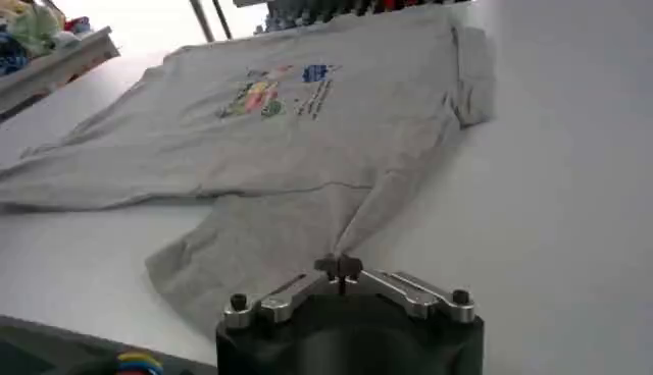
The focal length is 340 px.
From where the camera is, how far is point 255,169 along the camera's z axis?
331 millimetres

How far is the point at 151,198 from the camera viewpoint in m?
0.343

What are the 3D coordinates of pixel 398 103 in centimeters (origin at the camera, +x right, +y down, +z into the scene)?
(7.3, -9.7, 36.2)

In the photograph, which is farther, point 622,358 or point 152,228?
point 152,228

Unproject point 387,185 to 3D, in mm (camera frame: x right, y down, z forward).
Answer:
(45, -6, 271)

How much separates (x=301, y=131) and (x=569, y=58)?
0.964ft

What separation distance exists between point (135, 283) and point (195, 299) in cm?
6.7

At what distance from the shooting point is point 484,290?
19.5 centimetres

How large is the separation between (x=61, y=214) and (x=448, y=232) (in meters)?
0.393

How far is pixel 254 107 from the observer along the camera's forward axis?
17.15 inches

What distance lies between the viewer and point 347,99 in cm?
39.3

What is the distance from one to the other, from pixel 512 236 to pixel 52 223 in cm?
43.1

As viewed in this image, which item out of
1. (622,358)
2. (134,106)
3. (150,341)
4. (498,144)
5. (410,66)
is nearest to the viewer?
(622,358)

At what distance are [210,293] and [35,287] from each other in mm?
179

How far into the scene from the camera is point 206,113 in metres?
0.457

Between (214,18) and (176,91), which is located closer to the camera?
(176,91)

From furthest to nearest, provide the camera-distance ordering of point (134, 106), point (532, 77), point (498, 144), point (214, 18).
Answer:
point (214, 18)
point (134, 106)
point (532, 77)
point (498, 144)

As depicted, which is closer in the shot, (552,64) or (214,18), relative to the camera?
(552,64)

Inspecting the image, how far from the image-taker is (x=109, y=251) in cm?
29.8

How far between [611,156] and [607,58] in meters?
0.158

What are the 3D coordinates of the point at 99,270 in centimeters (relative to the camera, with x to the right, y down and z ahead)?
(-19.5, 6.5, 28.3)

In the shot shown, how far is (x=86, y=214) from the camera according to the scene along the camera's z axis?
350mm

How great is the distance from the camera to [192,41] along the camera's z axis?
91.34 inches
